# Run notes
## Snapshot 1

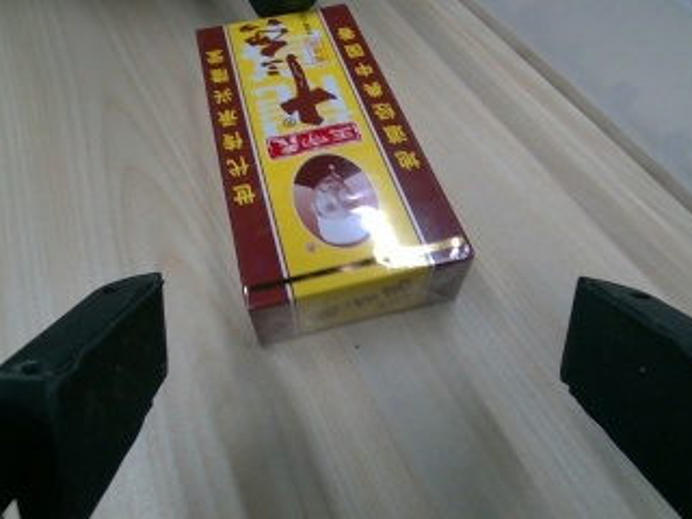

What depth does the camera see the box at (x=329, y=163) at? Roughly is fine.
131 millimetres
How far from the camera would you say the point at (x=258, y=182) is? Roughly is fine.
128 millimetres
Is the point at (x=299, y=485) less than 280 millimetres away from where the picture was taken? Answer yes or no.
yes
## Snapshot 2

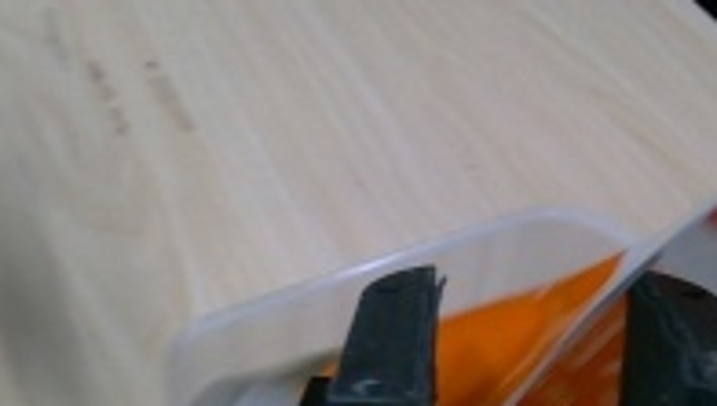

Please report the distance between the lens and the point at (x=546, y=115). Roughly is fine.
385 millimetres
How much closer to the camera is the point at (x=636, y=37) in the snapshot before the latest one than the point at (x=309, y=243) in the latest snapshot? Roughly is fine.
177 millimetres
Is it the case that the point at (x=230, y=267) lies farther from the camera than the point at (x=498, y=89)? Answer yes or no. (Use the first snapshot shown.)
no
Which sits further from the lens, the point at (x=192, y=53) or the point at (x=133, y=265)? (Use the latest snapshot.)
the point at (x=192, y=53)
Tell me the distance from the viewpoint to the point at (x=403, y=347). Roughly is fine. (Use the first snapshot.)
133 millimetres
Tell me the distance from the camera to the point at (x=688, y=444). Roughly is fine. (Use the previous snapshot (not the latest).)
70 millimetres
